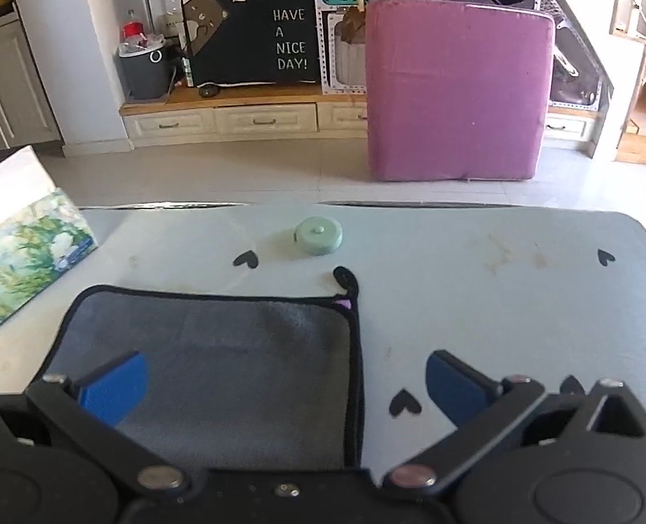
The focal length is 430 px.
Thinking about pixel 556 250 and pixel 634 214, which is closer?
pixel 556 250

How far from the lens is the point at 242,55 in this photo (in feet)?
5.83

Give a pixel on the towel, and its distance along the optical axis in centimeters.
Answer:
[235, 367], 35.8 centimeters

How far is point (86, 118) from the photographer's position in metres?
1.93

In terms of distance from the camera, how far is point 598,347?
36.1 centimetres

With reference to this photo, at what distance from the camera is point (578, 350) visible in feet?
1.19

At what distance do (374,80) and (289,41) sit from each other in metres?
0.47

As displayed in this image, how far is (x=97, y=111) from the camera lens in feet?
6.22

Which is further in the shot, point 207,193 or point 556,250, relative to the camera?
point 207,193

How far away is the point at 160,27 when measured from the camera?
1952 mm

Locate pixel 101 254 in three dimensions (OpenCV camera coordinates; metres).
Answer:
(-0.270, -0.007, 0.476)

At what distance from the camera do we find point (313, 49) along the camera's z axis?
1721 millimetres

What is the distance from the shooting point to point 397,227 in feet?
1.60

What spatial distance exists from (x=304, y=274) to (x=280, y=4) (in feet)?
5.21

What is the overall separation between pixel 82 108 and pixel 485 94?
75.81 inches

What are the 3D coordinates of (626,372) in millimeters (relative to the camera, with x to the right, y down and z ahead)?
(301, 111, 337)

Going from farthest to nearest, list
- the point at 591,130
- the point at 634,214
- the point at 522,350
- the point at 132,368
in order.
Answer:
the point at 591,130 > the point at 634,214 > the point at 522,350 > the point at 132,368

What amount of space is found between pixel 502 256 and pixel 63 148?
2391mm
